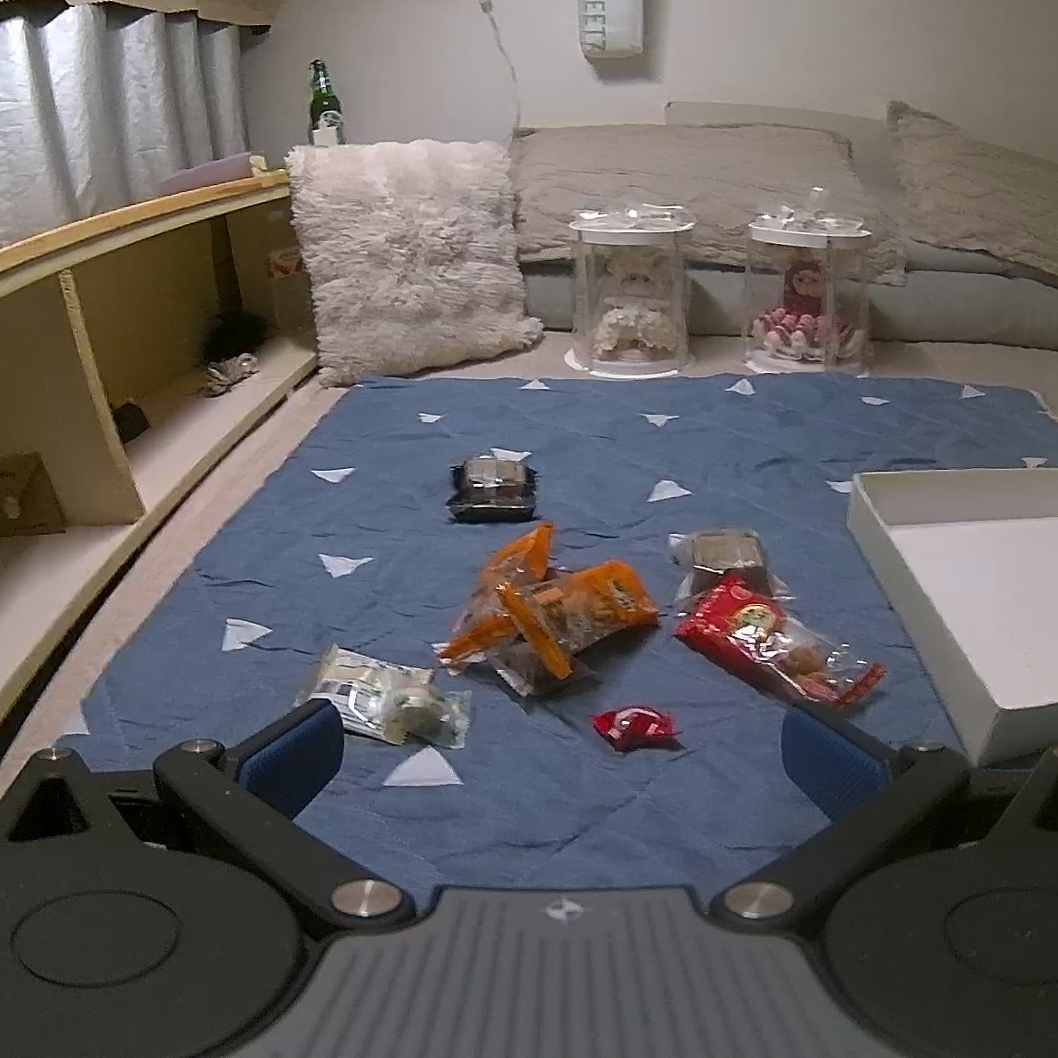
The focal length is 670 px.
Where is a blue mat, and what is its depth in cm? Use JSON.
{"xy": [592, 792], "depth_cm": 32.6}
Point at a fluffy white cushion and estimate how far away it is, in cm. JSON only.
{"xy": [405, 258], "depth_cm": 83.9}
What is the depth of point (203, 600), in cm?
45.4
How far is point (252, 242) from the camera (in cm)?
101.7
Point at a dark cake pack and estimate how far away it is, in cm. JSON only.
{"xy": [494, 487], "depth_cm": 56.6}
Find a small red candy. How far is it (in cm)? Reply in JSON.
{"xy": [633, 725], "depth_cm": 35.7}
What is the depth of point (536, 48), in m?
1.103
